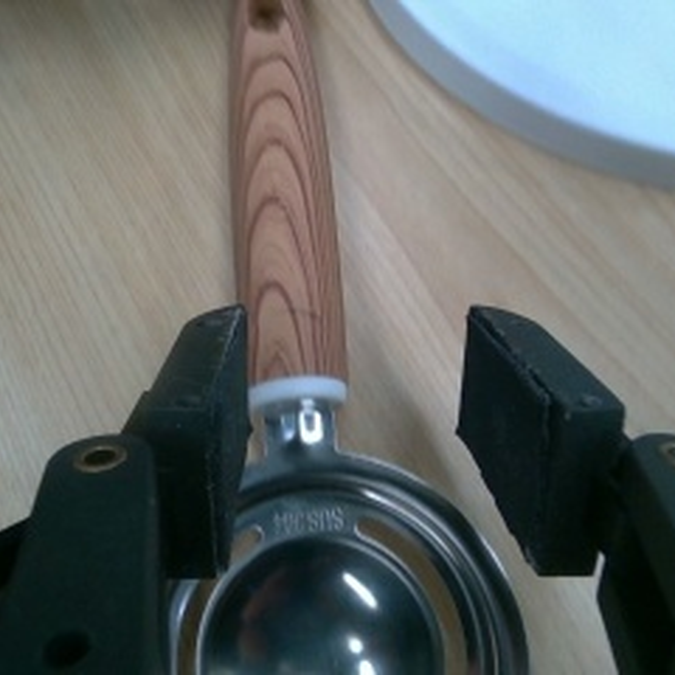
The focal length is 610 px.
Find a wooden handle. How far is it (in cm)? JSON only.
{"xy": [285, 209], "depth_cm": 12.9}
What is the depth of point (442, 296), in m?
0.141
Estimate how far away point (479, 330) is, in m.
0.094
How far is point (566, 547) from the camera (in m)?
0.077
